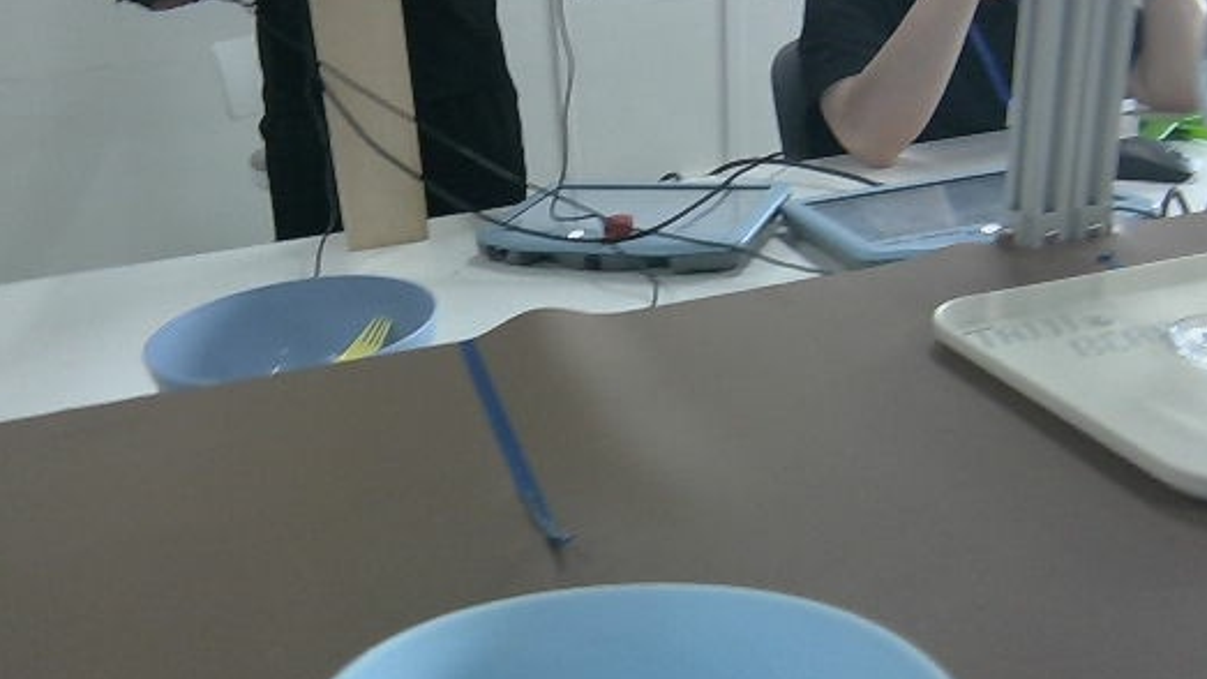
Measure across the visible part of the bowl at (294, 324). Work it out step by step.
Actual size ~ 19.8 cm
Edge pixels: (144, 352), (433, 301)
Size in pixels = sqrt((433 - 144)**2 + (352 - 301)**2) = 293 px
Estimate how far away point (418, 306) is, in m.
0.75
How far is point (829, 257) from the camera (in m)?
1.02
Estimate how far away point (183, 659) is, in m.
0.39
